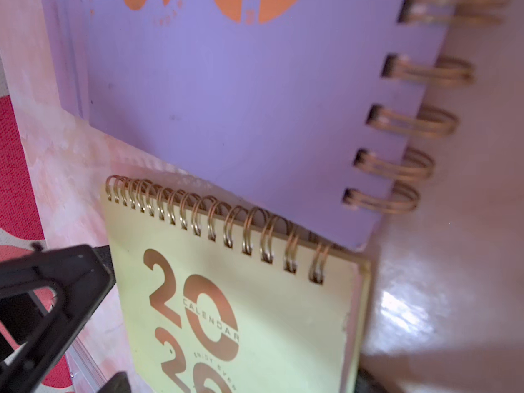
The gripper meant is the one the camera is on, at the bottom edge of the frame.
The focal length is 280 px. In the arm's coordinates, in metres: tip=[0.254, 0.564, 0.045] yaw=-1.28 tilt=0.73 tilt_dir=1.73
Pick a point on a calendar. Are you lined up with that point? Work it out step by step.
Calendar: pixel (247, 334)
Spot straight below the gripper: (266, 362)
Error right in the image ≈ -0.009 m
Error up in the image ≈ 0.009 m
Image right, in the arm's axes = (cos(yaw), sin(yaw)) = (cos(-1.28), sin(-1.28)) = (0.287, -0.958)
Image up, in the arm's axes = (-sin(yaw), cos(yaw)) = (0.958, 0.287)
Move = error right × image right + error up × image up = -0.009 × (0.287, -0.958) + 0.009 × (0.958, 0.287) = (0.006, 0.011) m
New position = tip + move = (0.254, 0.564) + (0.006, 0.011) = (0.260, 0.575) m
Length of the move = √(0.006² + 0.011²) = 0.013 m
Lined up (within 0.02 m)? 0.013 < 0.02, so yes
